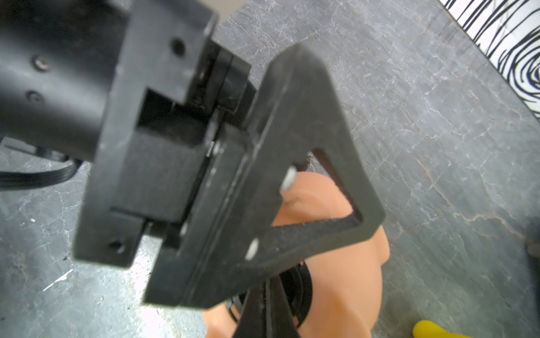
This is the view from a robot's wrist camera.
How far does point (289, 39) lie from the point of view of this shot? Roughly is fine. 10 in
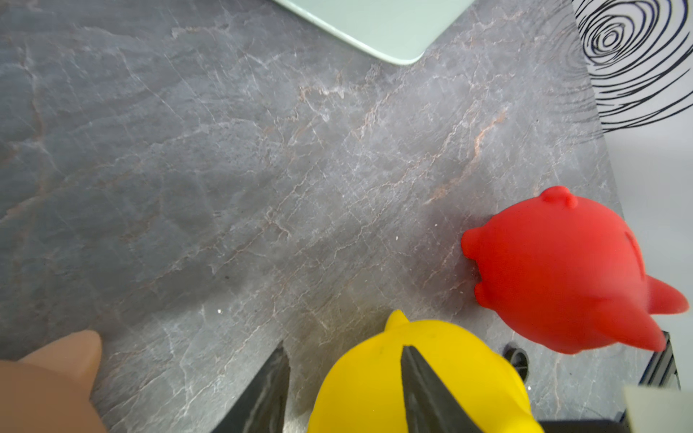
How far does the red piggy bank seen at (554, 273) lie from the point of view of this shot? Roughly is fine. 7 in
